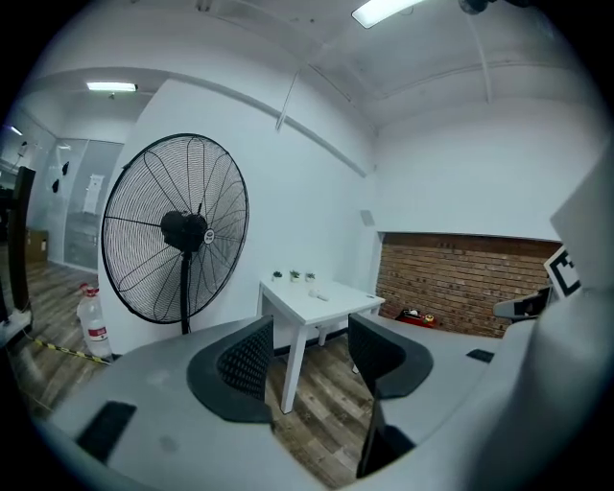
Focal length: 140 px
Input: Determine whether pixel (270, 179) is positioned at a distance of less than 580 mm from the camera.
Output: No
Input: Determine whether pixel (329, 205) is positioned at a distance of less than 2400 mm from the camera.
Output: Yes
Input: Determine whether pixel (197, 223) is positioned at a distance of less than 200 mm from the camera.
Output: No
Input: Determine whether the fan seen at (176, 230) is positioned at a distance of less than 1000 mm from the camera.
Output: Yes
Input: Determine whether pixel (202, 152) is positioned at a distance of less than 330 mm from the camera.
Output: No
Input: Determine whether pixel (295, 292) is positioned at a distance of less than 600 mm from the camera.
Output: No
